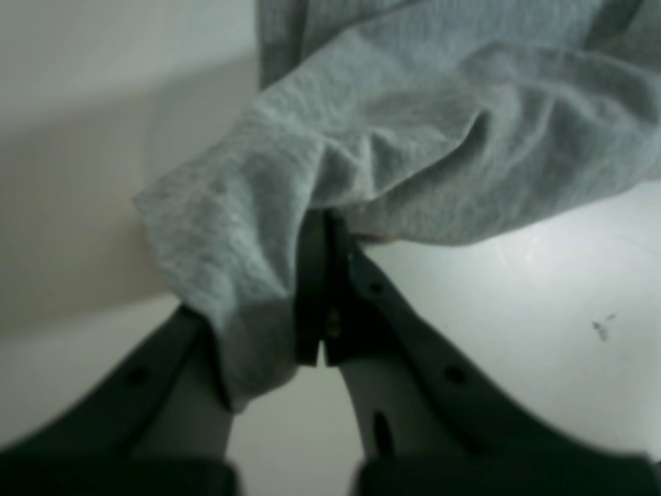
Query: Estimate the camera's range to the surface at column 49, row 32.
Result: Approximately 5.6 inches
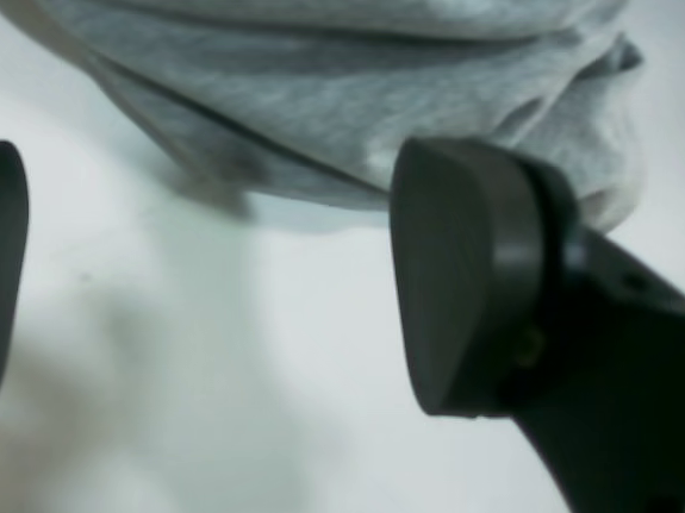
Query: Estimate the camera's range to the surface at column 530, row 56.
Result: Approximately 6.3 inches
